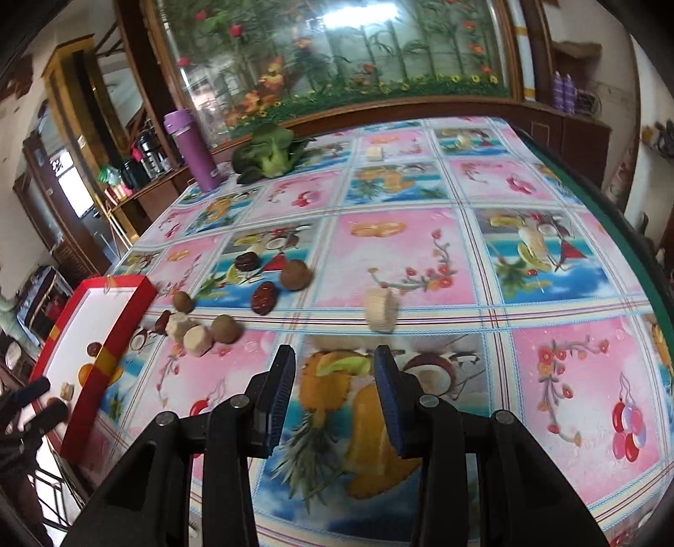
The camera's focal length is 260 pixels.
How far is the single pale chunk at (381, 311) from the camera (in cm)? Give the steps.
Real size: about 2.9 cm
Endpoints: (381, 287), (381, 333)
Size in pixels = 333 - 287 = 46 px
Distance = focal length * real size / size in pixels = 260 * 2.9 / 46 = 16.4 cm
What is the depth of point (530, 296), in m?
0.153
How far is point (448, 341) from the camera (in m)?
0.151
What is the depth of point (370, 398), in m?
0.140
